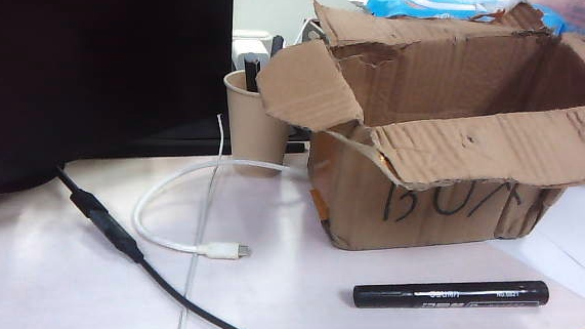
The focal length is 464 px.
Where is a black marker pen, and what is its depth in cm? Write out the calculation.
Location: (451, 294)
Opposite edges: (353, 295), (548, 294)
Size in the image = sqrt((548 - 353)^2 + (295 - 294)^2) = 195 px
Actual size ≈ 14.0 cm
Distance from the camera = focal length * actual size / size in the image = 464 * 14.0 / 195 = 33.3 cm
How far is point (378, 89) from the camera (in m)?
0.395
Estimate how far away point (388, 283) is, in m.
0.349
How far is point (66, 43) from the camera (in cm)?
33.0
